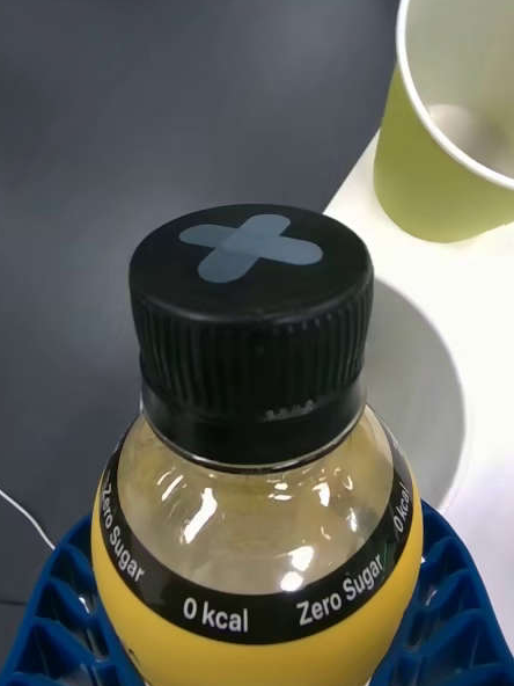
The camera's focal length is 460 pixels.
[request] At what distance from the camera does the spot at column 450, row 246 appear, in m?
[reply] 0.504 m.
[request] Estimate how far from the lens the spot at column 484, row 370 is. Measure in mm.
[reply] 497 mm.
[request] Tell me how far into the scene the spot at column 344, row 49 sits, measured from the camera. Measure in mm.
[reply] 531 mm.
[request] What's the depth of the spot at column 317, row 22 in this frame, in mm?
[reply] 536 mm.
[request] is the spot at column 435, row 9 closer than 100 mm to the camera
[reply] No.
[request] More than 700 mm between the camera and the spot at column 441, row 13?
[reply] No.
